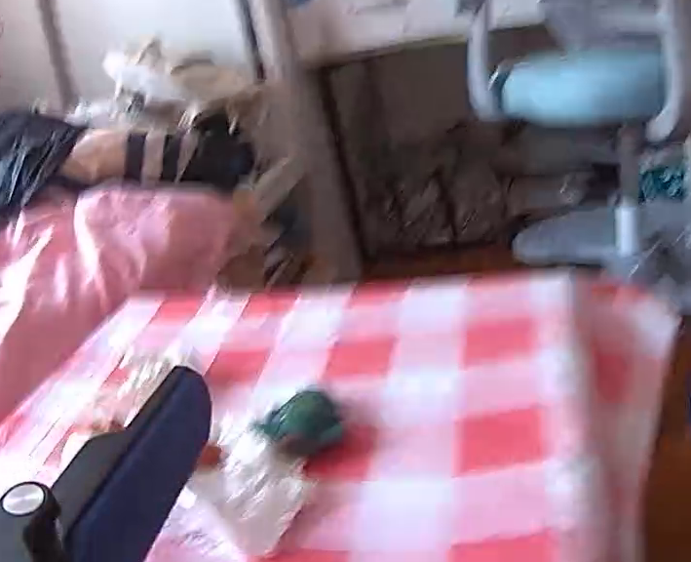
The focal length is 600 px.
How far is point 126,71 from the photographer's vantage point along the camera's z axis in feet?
3.69

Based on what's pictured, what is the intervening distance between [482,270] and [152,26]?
978mm

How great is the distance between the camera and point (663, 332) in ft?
1.44

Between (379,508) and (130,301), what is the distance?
0.43 meters

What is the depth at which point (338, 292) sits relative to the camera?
55.3 centimetres

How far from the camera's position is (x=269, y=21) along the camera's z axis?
1152 mm

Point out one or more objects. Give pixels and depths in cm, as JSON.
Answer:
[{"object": "grey-blue desk chair", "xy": [598, 39], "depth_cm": 66.6}, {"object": "green wad", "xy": [303, 420], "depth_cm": 37.8}]

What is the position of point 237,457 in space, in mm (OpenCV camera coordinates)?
(-70, 111, 366)

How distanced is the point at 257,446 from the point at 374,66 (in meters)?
1.51

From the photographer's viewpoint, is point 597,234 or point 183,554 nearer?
point 183,554

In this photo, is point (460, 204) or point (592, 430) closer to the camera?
point (592, 430)

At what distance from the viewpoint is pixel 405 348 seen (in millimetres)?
456

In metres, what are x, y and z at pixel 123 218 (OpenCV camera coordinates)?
(-0.307, -0.078, 0.783)

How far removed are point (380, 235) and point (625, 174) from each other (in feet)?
2.55

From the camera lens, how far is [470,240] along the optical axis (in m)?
1.52

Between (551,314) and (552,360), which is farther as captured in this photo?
(551,314)

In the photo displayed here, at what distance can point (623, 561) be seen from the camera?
0.25 meters

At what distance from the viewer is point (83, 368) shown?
0.53 m
